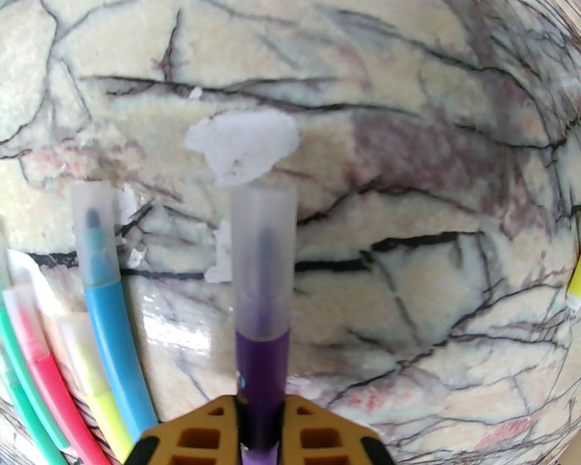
| the surface at 320,86 depth from viewpoint (centimeters) | 9 |
| Euclidean distance the surface at 320,86 to the purple felt marker at 262,363 (centimeters) | 9 |
| the purple felt marker at 262,363 range from camera (centimeters) | 7 |
| dist the surface at 117,198 to the surface at 221,149 (centimeters) | 4 |
| measured depth of the surface at 155,203 (centimeters) | 10 |
| camera range to the surface at 117,198 (centimeters) | 10 |
